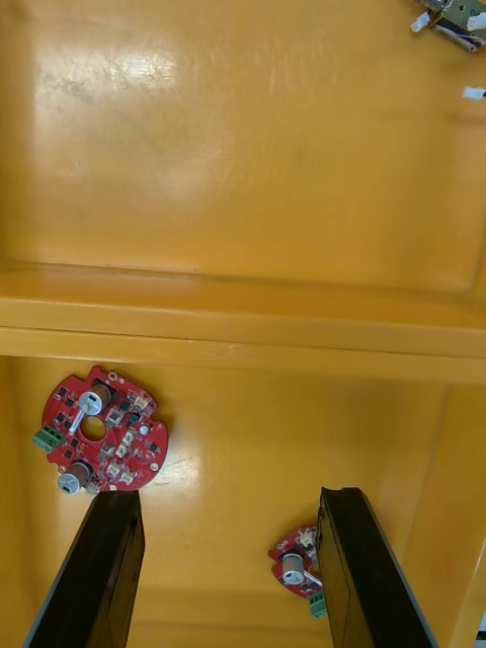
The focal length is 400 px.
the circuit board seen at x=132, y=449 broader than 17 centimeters no
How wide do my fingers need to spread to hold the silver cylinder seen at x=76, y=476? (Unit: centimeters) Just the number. 1.4
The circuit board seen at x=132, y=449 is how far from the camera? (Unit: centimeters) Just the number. 27.0
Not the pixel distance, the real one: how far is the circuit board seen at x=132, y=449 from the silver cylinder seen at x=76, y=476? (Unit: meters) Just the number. 0.041
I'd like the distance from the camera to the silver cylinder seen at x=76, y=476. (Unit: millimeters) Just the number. 265
